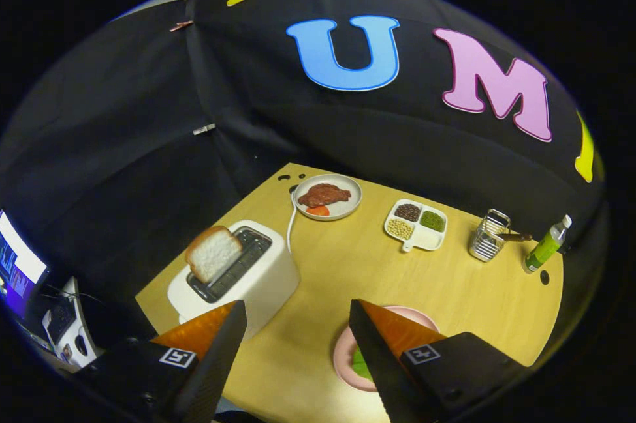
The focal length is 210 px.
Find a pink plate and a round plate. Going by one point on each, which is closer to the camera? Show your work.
Pink plate: at (346, 360), depth ≈ 29.1 cm
Round plate: at (346, 207), depth ≈ 59.6 cm
Depths: 29.1 < 59.6
Closer to the camera: pink plate
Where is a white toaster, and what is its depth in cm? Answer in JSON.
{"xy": [235, 276], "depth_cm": 29.0}
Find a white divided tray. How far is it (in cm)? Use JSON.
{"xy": [428, 238], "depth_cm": 45.6}
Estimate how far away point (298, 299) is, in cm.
41.8
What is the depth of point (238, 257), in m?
0.32
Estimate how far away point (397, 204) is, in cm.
55.7
